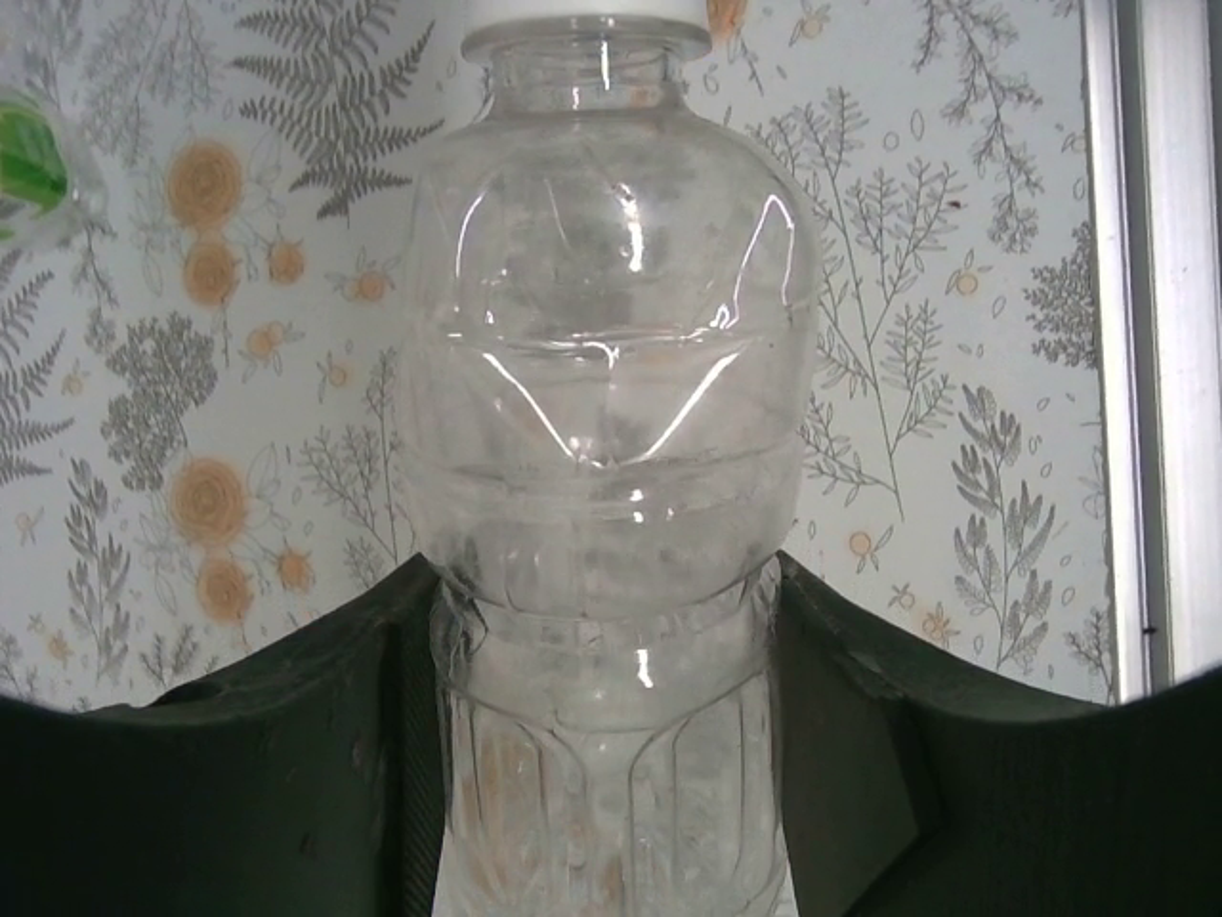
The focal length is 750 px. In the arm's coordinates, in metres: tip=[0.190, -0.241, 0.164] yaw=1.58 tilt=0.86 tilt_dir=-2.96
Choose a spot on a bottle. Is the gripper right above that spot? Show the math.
Bottle: pixel (608, 344)
Spot straight below the gripper: (610, 554)
Gap right in the picture ≈ 0.013 m
Gap up in the picture ≈ 0.033 m
Picture right, in the arm's axes = (cos(yaw), sin(yaw)) = (cos(1.58), sin(1.58)) = (-0.009, 1.000)
Picture up, in the arm's axes = (-sin(yaw), cos(yaw)) = (-1.000, -0.009)
Move = gap right × picture right + gap up × picture up = 0.013 × (-0.009, 1.000) + 0.033 × (-1.000, -0.009) = (-0.033, 0.013) m
New position = tip + move = (0.190, -0.241) + (-0.033, 0.013) = (0.157, -0.228) m
Distance to move = √((-0.033)² + 0.013²) = 0.035 m
Lined up (within 0.02 m)? 0.035 ≥ 0.02, so no
